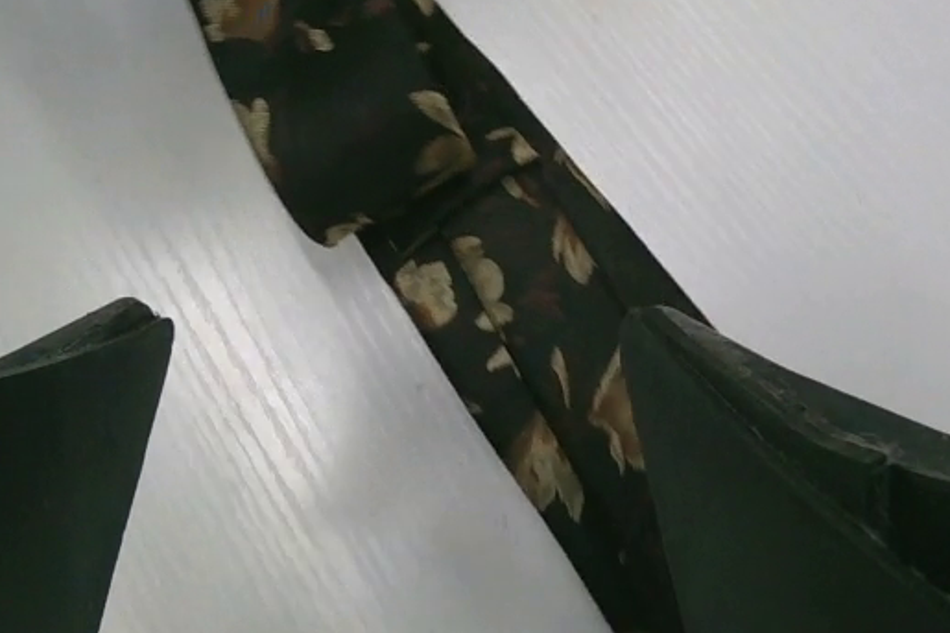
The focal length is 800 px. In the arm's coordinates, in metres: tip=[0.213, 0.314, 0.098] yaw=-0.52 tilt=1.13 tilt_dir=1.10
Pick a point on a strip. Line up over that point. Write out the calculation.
Strip: at (408, 155)
Going straight down, the gripper lands at: (428, 364)
Gap right in the picture ~ 0.000 m
Gap up in the picture ~ 0.047 m
Picture right, in the arm's axes = (cos(yaw), sin(yaw)) = (cos(-0.52), sin(-0.52)) = (0.868, -0.497)
Picture up, in the arm's axes = (-sin(yaw), cos(yaw)) = (0.497, 0.868)
Move = gap right * picture right + gap up * picture up = 0.000 * (0.868, -0.497) + 0.047 * (0.497, 0.868) = (0.023, 0.041) m
New position = tip + move = (0.213, 0.314) + (0.023, 0.041) = (0.236, 0.355) m
Length of the move = sqrt(0.023**2 + 0.041**2) = 0.047 m
Lined up to begin with (within 0.02 m)? 0.047 >= 0.02, so no
